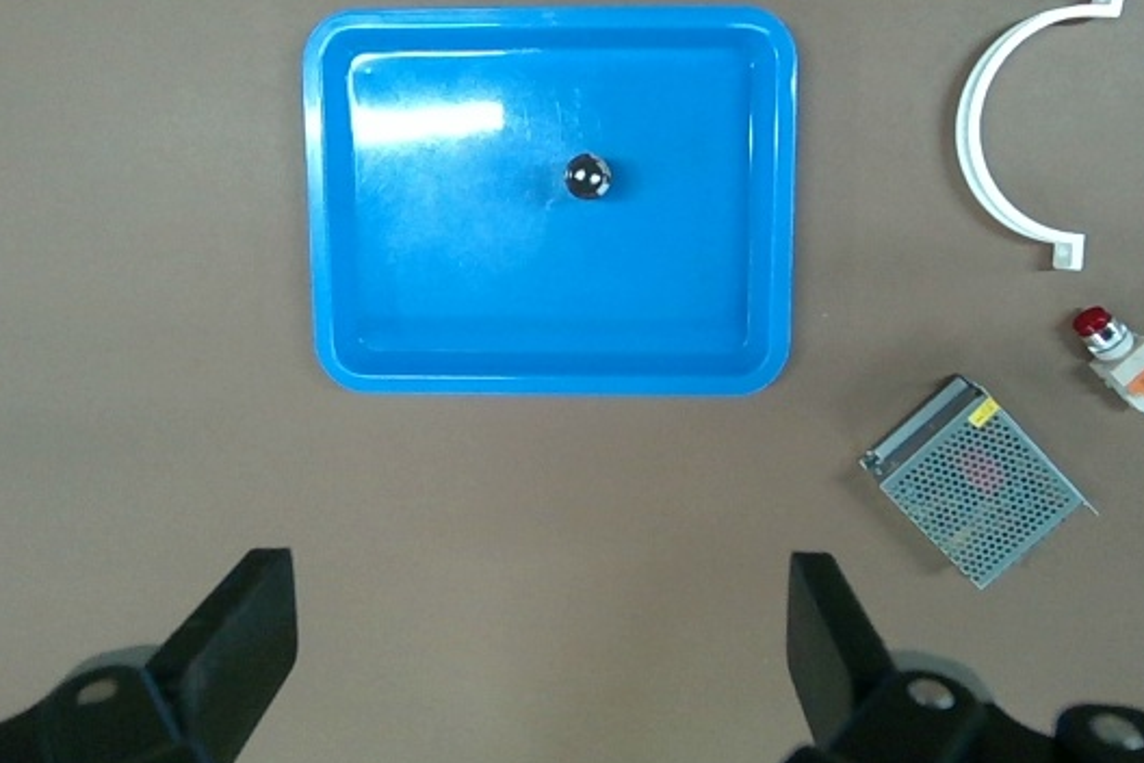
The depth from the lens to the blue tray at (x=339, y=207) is 59.7 centimeters.
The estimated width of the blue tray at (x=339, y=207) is 33.5 centimeters.
